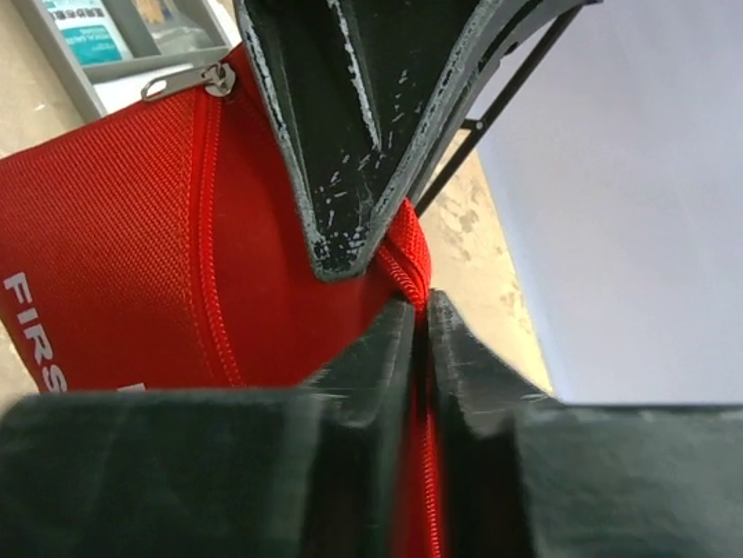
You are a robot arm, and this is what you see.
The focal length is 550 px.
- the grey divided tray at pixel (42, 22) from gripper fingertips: 395 mm.
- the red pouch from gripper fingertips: 75 mm.
